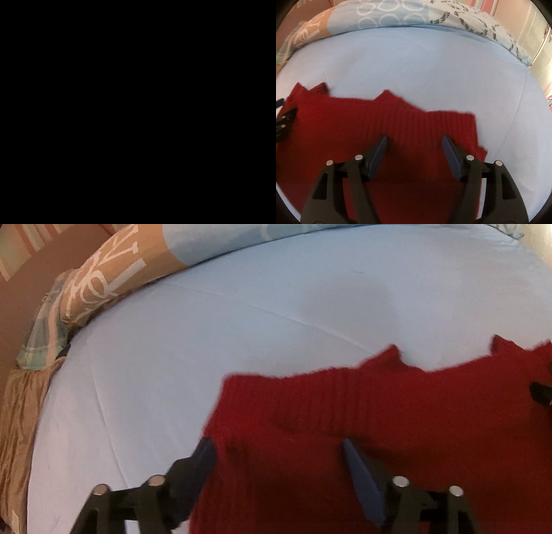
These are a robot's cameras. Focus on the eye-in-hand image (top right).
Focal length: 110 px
**Question:** What's the camera depth reading for the red ribbed knit garment at x=396, y=138?
Options: 0.05 meters | 0.11 meters
**Answer:** 0.11 meters

**Question:** How far does the pale blue bed sheet at x=431, y=69 lie from the point of view of this shot?
Options: 0.19 meters | 0.10 meters
**Answer:** 0.19 meters

**Question:** I want to know how far the surface at x=420, y=65 is from the camera.
Options: 0.14 meters | 0.28 meters | 0.20 meters
**Answer:** 0.20 meters

